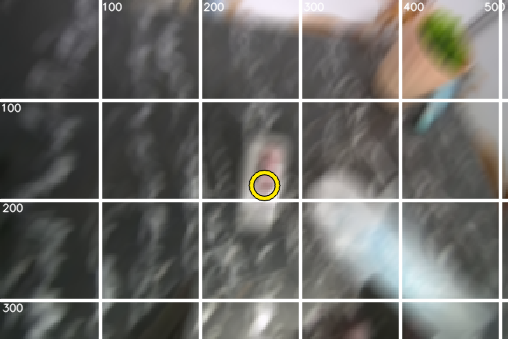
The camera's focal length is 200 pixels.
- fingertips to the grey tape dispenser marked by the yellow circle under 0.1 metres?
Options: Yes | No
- No
